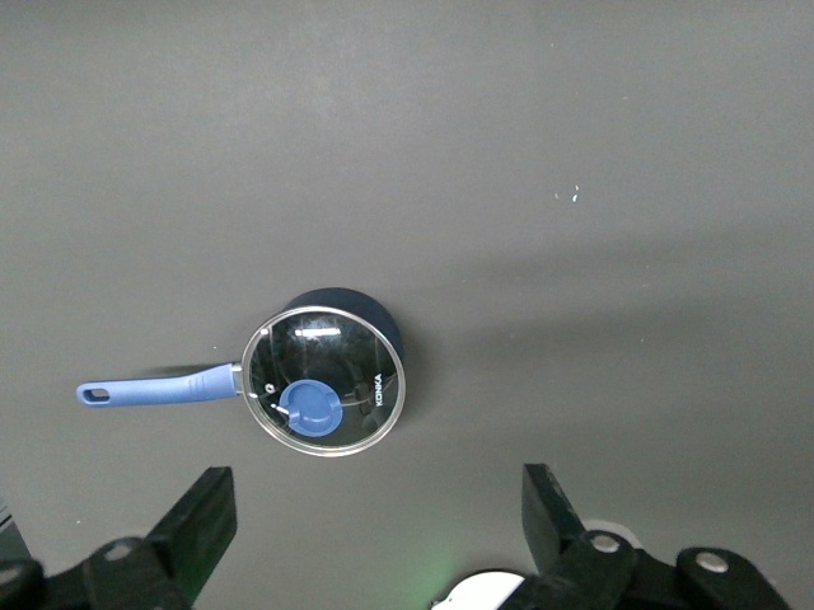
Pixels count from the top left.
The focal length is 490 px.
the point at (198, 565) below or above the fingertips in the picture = below
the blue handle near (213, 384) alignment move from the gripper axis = 19.6 cm to the left, 4.5 cm down
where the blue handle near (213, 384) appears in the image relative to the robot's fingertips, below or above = above
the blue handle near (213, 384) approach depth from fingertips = 34.3 cm
